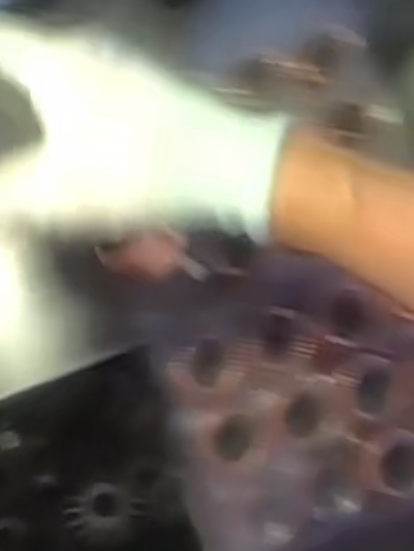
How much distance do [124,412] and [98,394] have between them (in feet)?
0.069

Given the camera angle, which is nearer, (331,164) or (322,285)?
(331,164)

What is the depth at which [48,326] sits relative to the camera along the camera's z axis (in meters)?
0.556

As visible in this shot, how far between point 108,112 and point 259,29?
14.79 inches

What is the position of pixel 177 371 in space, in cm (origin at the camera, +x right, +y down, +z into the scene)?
(-1.8, 5.8, 52.3)

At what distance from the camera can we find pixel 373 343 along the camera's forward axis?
535mm

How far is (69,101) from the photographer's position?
0.352m

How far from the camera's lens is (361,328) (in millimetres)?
536

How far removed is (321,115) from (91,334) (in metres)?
0.198

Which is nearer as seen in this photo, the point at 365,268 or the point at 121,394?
the point at 365,268

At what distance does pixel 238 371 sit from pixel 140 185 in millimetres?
200

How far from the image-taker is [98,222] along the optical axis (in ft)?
1.148

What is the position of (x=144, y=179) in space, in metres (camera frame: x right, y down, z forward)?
(-0.025, -0.038, 0.352)

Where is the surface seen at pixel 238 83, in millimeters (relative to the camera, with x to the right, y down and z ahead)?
(18, -118, 555)

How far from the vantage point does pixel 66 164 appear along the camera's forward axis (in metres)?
0.349

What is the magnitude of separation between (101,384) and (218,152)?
0.256 m

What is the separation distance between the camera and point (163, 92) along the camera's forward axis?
0.357 m

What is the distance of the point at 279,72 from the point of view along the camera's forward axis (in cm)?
55.4

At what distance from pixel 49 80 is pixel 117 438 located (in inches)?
11.14

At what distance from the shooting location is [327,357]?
1.731 ft
